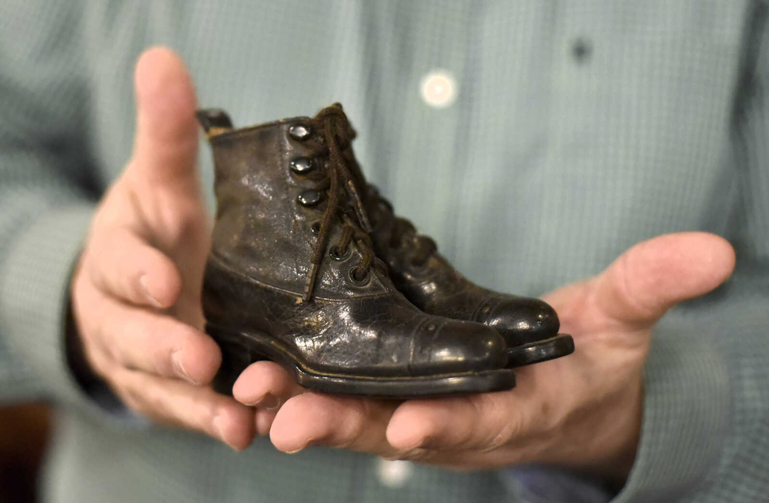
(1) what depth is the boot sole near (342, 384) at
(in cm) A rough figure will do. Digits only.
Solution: 25
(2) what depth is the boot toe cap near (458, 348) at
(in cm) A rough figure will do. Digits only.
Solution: 24
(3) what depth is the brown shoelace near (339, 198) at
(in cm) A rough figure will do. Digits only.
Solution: 28
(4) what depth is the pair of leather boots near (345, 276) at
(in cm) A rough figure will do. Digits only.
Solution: 27
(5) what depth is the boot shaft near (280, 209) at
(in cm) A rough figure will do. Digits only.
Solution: 28
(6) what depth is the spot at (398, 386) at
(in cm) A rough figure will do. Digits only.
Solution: 25
